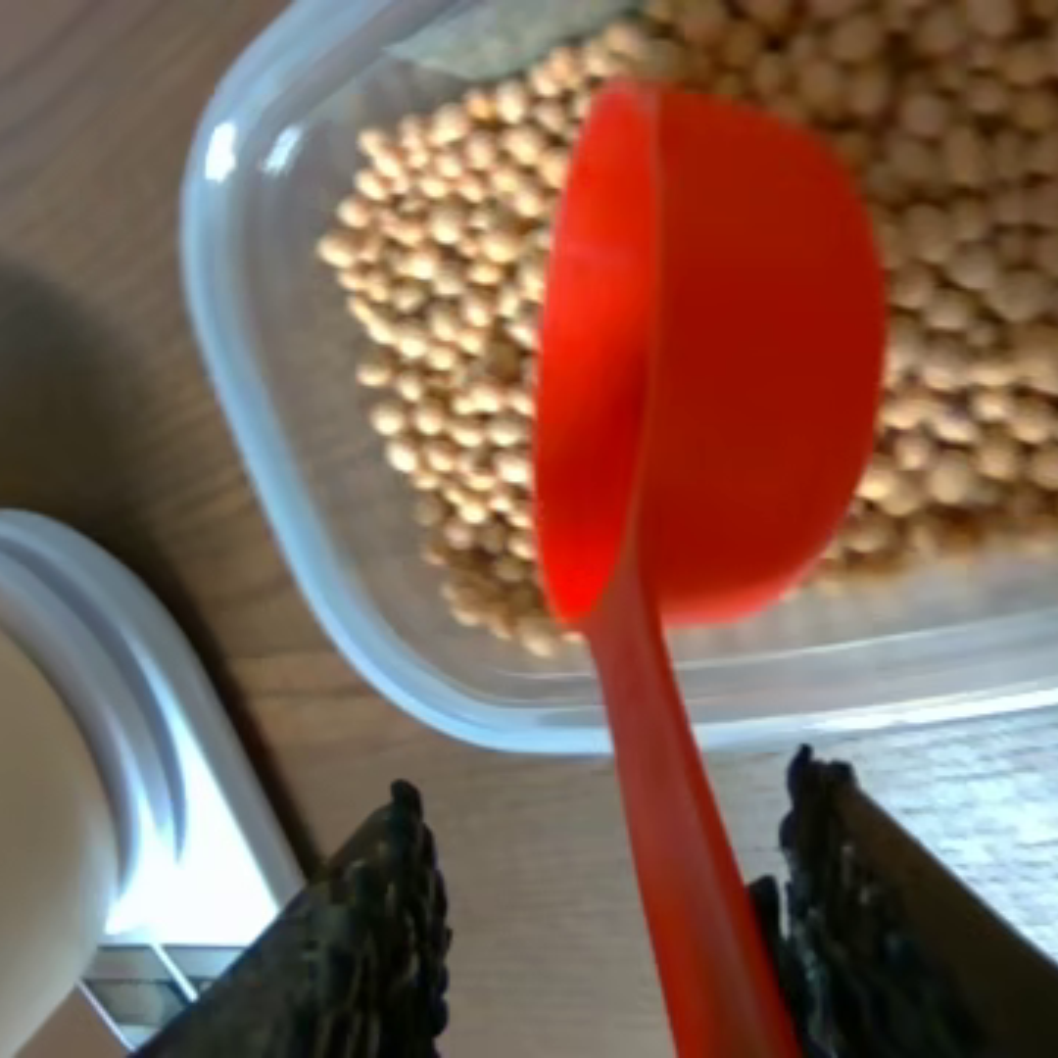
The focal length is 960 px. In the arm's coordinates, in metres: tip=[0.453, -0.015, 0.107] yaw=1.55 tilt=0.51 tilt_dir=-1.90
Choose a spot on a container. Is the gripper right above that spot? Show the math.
Container: at (1006, 636)
Where the gripper would land: (746, 683)
Error right in the image ≈ 0.033 m
Error up in the image ≈ 0.013 m
Image right, in the arm's axes = (cos(yaw), sin(yaw)) = (cos(1.55), sin(1.55)) = (0.021, 1.000)
Image up, in the arm's axes = (-sin(yaw), cos(yaw)) = (-1.000, 0.021)
Move = error right · image right + error up · image up = 0.033 · (0.021, 1.000) + 0.013 · (-1.000, 0.021) = (-0.012, 0.033) m
New position = tip + move = (0.453, -0.015) + (-0.012, 0.033) = (0.441, 0.018) m
Distance to move = √((-0.012)² + 0.033²) = 0.035 m
Lined up (within 0.02 m)? 0.035 ≥ 0.02, so no
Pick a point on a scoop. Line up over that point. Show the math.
Scoop: at (712, 327)
Where the gripper would land: (746, 683)
Error right in the image ≈ 0.002 m
Error up in the image ≈ 0.052 m
Image right, in the arm's axes = (cos(yaw), sin(yaw)) = (cos(1.55), sin(1.55)) = (0.021, 1.000)
Image up, in the arm's axes = (-sin(yaw), cos(yaw)) = (-1.000, 0.021)
Move = error right · image right + error up · image up = 0.002 · (0.021, 1.000) + 0.052 · (-1.000, 0.021) = (-0.052, 0.003) m
New position = tip + move = (0.453, -0.015) + (-0.052, 0.003) = (0.401, -0.012) m
Distance to move = √((-0.052)² + 0.003²) = 0.052 m
Lined up already (within 0.02 m)? 0.052 ≥ 0.02, so no
